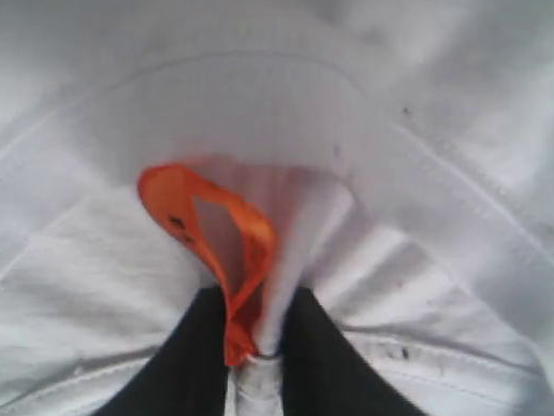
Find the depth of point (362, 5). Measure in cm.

It's about 10.6 cm away.

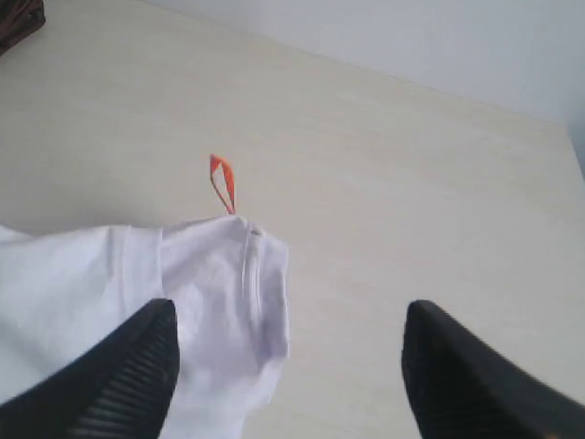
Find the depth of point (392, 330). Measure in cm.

It's about 34.0 cm away.

